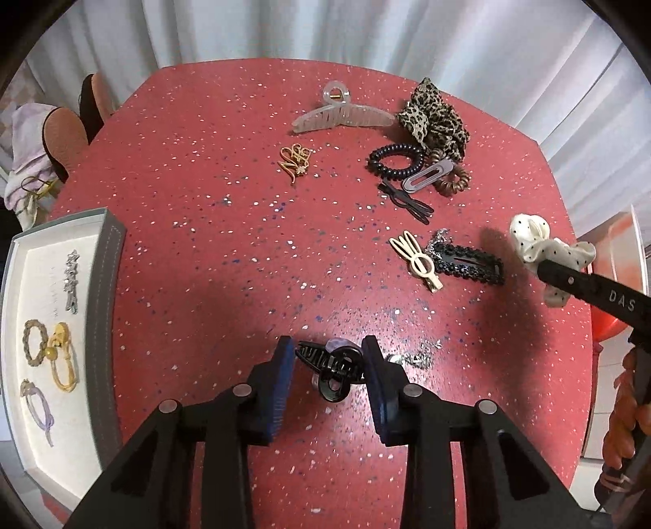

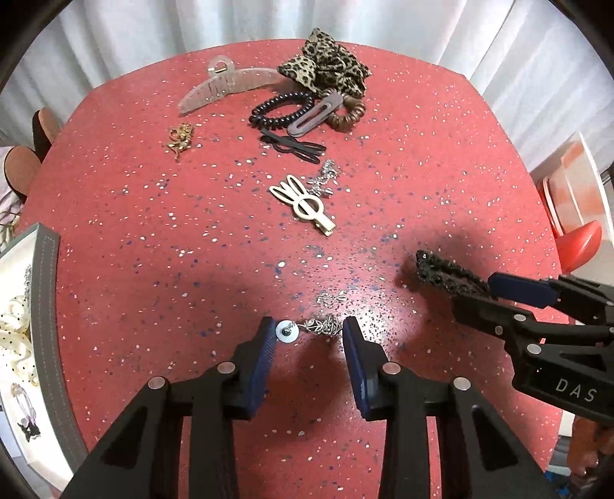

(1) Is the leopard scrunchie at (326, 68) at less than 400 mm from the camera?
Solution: Yep.
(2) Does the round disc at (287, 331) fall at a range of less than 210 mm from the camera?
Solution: Yep.
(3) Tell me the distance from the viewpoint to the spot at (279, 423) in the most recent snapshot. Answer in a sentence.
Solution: It's roughly 122 mm from the lens.
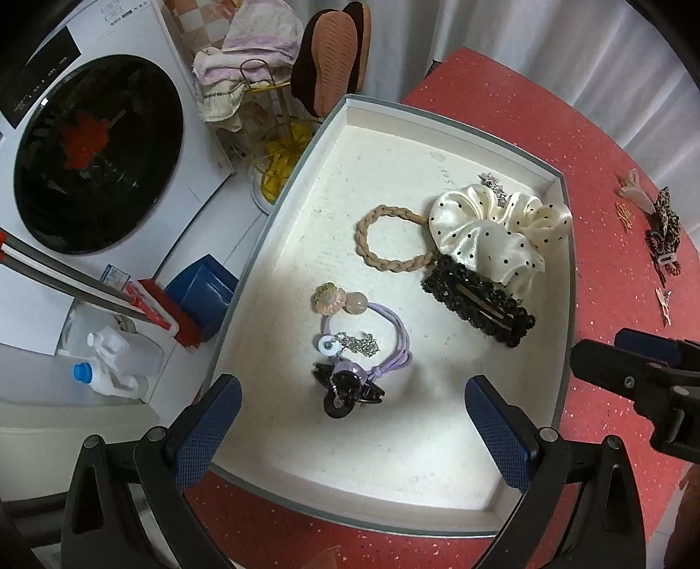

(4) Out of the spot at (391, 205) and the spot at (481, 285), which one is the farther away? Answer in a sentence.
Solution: The spot at (391, 205) is further away.
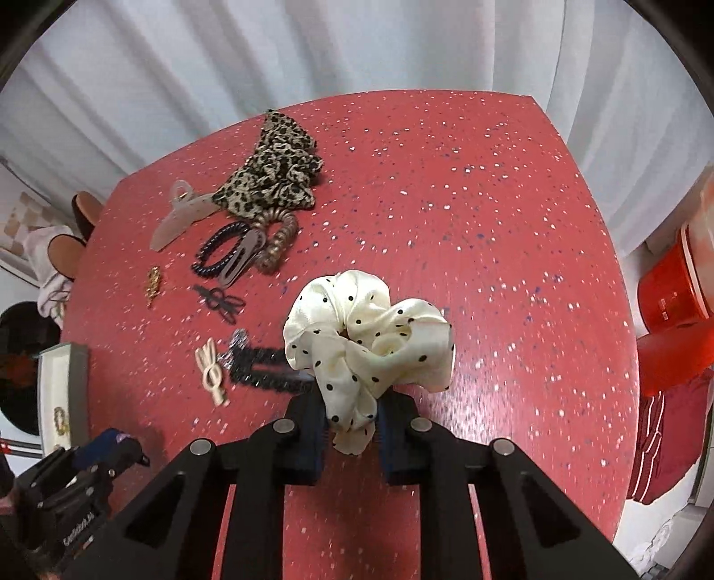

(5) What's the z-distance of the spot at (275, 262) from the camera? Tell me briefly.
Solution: Depth: 193 mm.
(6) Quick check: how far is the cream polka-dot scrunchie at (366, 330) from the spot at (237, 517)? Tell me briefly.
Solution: About 87 mm apart.
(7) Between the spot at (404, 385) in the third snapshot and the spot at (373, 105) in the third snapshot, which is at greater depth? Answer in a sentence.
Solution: I'd go with the spot at (373, 105) in the third snapshot.
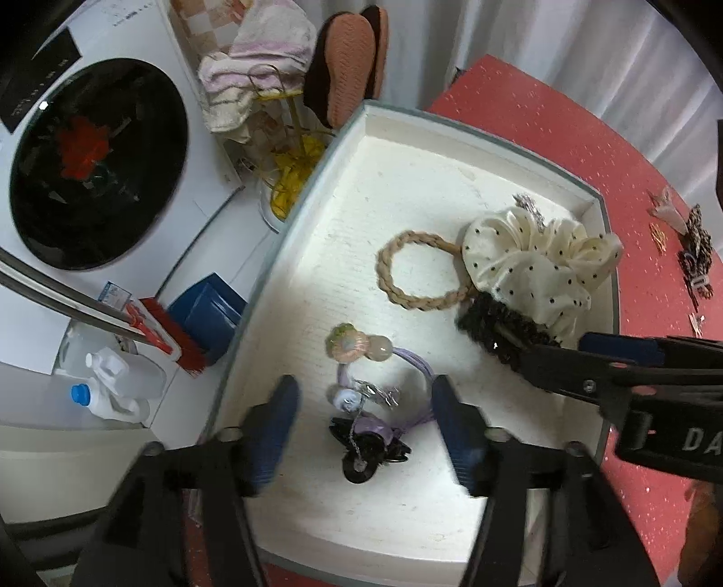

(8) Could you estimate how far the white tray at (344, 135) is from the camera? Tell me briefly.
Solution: About 163 mm.
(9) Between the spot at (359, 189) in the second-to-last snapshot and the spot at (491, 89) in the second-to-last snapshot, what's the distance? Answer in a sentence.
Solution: That's roughly 271 mm.
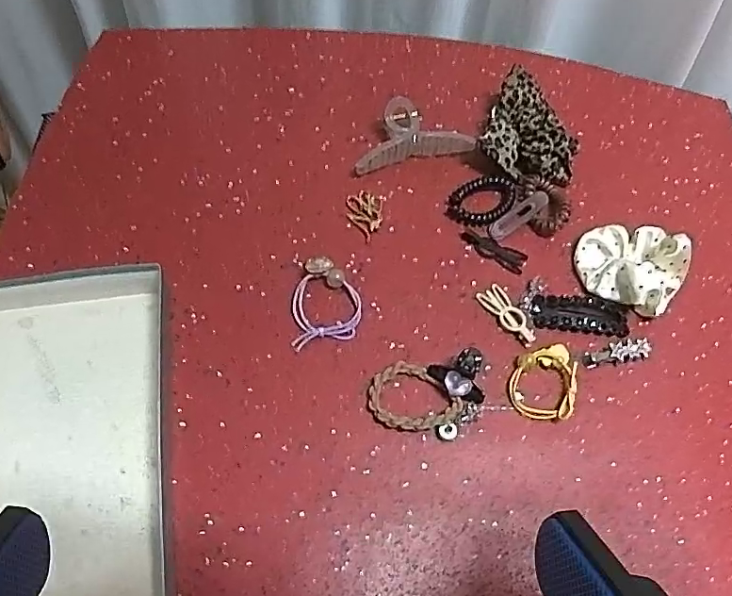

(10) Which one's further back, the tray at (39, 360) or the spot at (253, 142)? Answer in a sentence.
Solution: I think the spot at (253, 142).
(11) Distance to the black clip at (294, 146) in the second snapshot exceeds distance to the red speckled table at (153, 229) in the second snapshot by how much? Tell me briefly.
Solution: About 26 mm.
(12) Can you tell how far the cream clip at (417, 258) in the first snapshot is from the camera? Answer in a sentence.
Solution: I'd estimate 191 mm.
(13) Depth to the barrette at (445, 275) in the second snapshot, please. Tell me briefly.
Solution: Maybe 140 mm.
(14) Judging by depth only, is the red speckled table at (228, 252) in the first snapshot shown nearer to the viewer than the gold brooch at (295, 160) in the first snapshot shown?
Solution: Yep.
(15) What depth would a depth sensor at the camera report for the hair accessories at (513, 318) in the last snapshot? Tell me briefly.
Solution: Roughly 429 mm from the viewpoint.
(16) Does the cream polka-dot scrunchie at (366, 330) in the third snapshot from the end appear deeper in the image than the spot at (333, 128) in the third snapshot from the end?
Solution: Nope.
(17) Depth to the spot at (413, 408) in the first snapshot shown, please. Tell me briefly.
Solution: Close to 71 mm.
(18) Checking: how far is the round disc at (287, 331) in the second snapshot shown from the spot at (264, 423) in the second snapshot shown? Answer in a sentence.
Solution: I'd say 63 mm.
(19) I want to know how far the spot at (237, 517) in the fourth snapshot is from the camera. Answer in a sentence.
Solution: The depth is 41 mm.
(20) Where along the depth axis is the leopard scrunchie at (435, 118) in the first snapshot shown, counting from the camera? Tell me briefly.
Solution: Maybe 217 mm.
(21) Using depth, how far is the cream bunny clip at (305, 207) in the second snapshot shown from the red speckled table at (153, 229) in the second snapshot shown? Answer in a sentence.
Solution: They're about 116 mm apart.
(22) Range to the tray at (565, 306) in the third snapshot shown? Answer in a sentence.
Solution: It's 150 mm away.
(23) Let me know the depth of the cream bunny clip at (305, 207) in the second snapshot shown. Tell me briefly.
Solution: Approximately 158 mm.
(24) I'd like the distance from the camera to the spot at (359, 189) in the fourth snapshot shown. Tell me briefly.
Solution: 217 mm or so.
